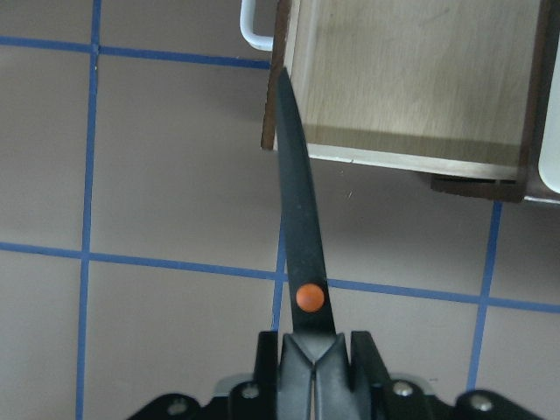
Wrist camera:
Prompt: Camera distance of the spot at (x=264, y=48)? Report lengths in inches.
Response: 12.4

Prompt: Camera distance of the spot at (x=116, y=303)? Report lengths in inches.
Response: 19.7

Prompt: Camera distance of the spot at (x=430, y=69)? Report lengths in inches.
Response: 13.0

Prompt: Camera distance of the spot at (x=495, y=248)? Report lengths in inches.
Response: 18.2

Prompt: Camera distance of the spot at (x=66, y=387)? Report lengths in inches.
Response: 20.3

